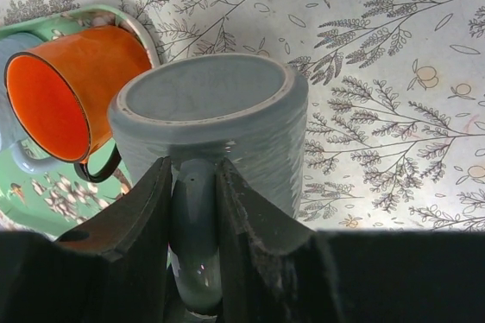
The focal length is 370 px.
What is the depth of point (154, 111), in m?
0.172
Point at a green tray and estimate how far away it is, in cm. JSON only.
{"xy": [48, 201], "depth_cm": 54.9}
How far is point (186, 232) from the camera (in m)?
0.132
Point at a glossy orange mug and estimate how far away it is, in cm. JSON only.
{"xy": [66, 76], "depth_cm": 24.2}
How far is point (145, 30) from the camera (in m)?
0.299
